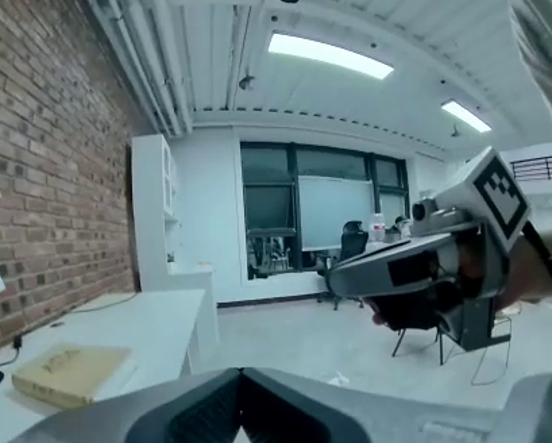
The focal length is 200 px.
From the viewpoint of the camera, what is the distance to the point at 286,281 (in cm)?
297.2

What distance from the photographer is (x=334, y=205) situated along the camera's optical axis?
11.622 feet

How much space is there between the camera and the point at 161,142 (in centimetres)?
145.1

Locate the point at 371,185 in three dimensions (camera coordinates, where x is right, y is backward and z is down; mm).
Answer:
(1769, -3792, -690)

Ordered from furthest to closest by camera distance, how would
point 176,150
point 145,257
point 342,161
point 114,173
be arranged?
point 342,161 → point 176,150 → point 145,257 → point 114,173

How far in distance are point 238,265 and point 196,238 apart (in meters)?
0.695

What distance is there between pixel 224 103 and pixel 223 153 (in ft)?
2.231

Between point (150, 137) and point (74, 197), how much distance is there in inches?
35.54

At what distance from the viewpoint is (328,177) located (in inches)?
140.00

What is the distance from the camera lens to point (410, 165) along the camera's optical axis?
12.839 feet

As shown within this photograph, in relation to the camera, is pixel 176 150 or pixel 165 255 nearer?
pixel 165 255

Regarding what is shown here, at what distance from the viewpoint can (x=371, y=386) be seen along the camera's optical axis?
40.86 inches

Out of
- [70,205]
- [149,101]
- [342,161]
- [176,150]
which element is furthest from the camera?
[342,161]

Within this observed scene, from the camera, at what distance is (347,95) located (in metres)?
2.643

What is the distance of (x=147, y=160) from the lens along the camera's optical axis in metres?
1.408

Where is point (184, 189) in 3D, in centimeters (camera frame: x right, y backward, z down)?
(-121.5, -259.5, -46.6)

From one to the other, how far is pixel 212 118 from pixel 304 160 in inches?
62.46

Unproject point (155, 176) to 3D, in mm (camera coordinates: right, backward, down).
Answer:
(-907, -1419, -387)

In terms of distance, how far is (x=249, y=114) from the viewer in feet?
9.336

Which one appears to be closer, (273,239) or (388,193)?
(273,239)

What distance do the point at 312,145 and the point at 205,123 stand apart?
178.6cm

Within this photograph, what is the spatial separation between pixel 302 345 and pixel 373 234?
2170 mm
